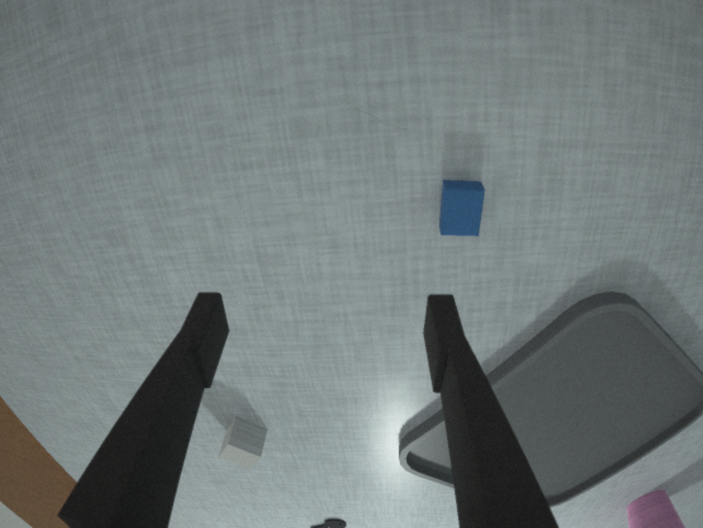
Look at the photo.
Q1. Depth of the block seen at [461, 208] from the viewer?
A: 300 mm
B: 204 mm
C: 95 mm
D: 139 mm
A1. B

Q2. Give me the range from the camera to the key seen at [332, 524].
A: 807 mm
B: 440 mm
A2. B

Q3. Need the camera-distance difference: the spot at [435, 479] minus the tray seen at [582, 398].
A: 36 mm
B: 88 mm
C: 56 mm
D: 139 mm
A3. C

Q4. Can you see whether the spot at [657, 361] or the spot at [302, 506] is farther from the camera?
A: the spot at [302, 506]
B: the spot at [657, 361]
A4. A

